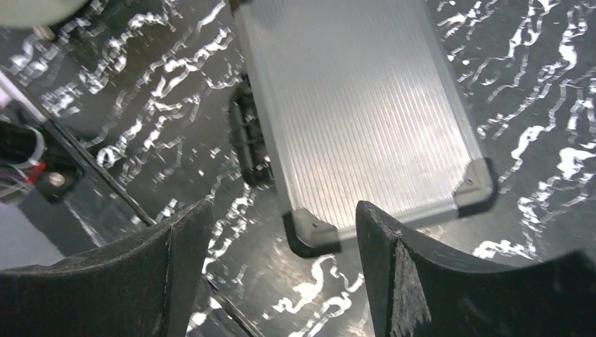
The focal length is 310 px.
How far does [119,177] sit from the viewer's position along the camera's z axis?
0.45m

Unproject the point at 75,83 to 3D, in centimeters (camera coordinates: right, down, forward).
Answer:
(-36.4, -14.3, 49.1)

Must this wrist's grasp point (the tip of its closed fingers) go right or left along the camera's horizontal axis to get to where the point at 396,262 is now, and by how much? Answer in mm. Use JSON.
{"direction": "right", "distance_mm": 37}

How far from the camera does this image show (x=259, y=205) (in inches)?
16.23

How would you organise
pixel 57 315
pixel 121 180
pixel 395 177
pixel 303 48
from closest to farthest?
pixel 57 315 → pixel 395 177 → pixel 303 48 → pixel 121 180

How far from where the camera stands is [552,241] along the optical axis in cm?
35.2

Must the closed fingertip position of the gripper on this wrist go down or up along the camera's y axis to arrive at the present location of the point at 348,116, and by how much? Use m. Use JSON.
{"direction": "up", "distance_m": 0.075}

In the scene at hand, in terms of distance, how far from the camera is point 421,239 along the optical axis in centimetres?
9.3

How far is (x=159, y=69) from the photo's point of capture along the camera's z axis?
47.1 cm

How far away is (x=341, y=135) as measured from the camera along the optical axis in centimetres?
31.1

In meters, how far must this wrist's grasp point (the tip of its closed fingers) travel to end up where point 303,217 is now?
0.15

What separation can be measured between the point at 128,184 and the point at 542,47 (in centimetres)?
59.6

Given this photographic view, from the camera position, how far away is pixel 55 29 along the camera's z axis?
51.6cm

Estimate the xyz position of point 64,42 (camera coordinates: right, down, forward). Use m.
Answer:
(-0.396, -0.218, 0.509)

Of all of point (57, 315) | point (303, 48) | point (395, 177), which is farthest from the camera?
point (303, 48)

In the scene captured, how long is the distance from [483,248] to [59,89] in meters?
0.67

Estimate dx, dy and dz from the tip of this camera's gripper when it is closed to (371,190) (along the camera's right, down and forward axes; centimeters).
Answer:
(7.9, 0.1, 14.9)

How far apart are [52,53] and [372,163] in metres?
0.56

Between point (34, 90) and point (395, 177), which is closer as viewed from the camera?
point (395, 177)

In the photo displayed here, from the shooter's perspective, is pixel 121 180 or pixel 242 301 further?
pixel 121 180

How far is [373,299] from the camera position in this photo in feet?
0.38

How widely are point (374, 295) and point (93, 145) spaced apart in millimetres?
501

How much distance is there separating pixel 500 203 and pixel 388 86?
206 mm

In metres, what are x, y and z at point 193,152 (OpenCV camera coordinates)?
(-0.152, -0.027, 0.439)

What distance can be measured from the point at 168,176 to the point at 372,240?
38.9cm

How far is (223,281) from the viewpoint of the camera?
0.40 metres

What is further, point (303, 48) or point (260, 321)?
point (260, 321)
